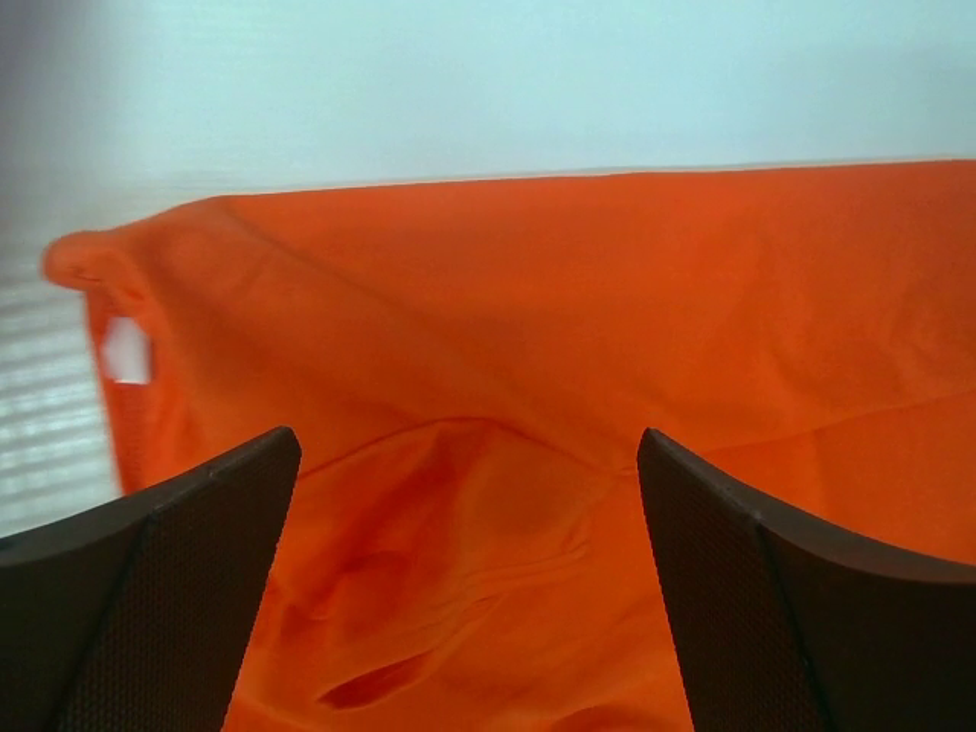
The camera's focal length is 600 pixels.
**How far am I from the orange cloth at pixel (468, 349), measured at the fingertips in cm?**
Distance is 13.5 cm.

